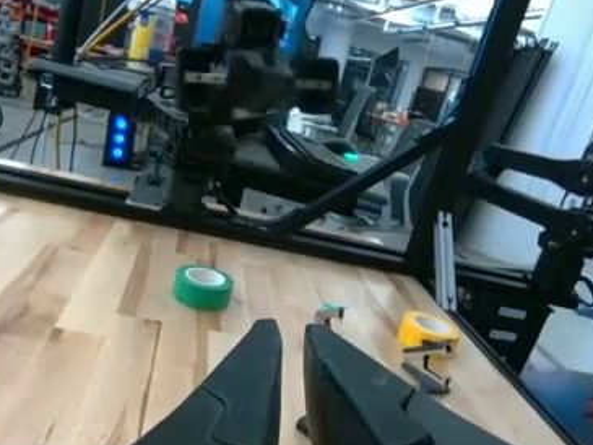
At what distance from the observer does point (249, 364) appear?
84mm

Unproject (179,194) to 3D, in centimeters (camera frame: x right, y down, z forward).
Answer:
(-15.7, -3.7, 68.9)

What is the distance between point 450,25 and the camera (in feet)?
12.389

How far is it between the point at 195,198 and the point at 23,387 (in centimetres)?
39.7

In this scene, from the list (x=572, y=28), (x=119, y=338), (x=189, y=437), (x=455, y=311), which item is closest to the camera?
(x=189, y=437)

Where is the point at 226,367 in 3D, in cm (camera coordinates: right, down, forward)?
(-1.1, 2.3, 8.2)

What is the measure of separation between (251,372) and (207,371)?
0.364m

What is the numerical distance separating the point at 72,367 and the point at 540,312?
700 millimetres

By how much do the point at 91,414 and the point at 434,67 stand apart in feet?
12.484

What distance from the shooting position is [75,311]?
447 mm

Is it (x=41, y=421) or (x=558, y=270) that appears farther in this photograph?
(x=558, y=270)

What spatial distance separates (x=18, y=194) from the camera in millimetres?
638

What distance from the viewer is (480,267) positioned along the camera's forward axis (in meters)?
0.829

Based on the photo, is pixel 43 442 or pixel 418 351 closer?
pixel 43 442

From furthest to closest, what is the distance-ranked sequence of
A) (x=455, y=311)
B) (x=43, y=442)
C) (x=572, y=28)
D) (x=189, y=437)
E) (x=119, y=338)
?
(x=572, y=28) > (x=455, y=311) > (x=119, y=338) > (x=43, y=442) > (x=189, y=437)

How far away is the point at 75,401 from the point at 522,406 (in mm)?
406

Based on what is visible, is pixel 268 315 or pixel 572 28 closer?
pixel 268 315

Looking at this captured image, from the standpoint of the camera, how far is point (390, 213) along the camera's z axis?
819 mm

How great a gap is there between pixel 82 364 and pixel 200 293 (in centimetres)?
15.7

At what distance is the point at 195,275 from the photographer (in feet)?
1.782

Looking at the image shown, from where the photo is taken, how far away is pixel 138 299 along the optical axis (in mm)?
495

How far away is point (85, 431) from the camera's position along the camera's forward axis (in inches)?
12.65

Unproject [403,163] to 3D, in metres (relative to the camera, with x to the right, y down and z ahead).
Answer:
(0.142, -0.079, 0.735)
